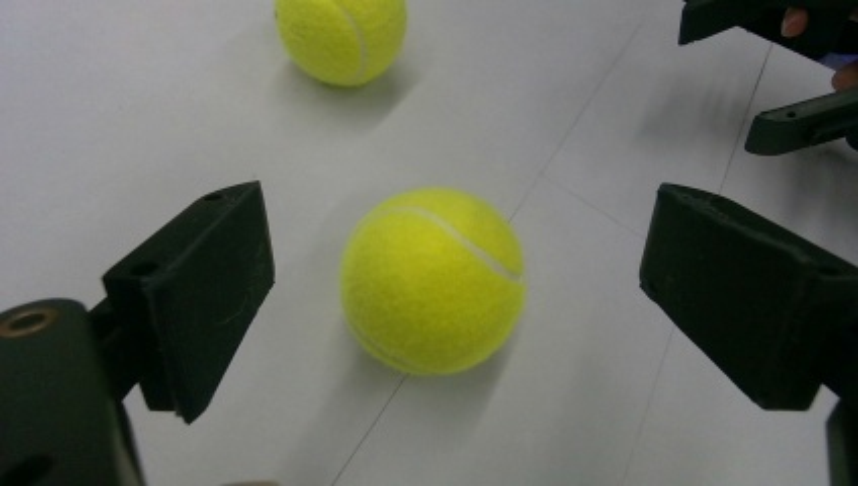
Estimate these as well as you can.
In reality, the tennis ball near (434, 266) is 0.06m wide.
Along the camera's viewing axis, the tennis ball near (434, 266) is 0.13m out.
